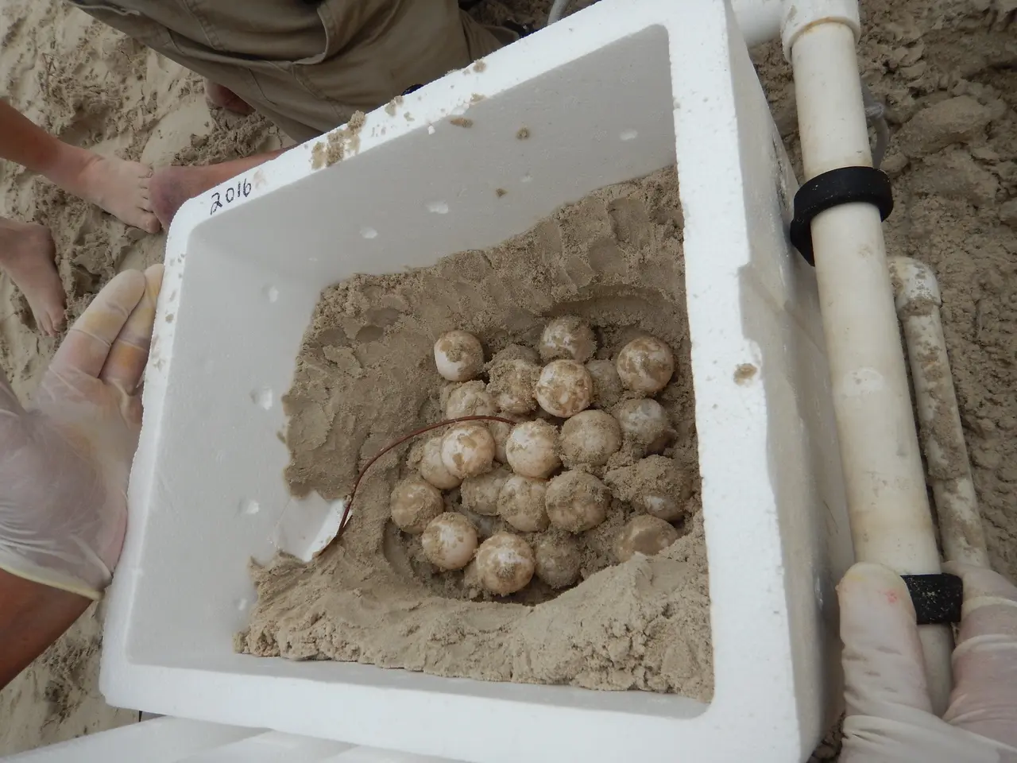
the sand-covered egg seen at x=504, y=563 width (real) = 1.7 inches
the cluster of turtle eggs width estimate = 7.9 inches
